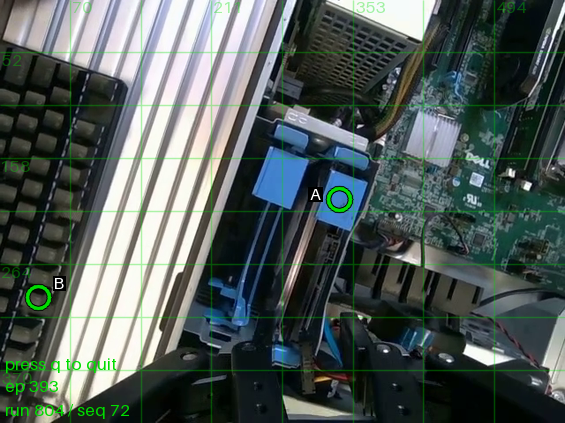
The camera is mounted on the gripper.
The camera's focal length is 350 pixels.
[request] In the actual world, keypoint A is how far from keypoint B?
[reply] 263 mm
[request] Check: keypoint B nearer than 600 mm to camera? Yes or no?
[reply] yes
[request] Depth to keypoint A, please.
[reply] 177 mm
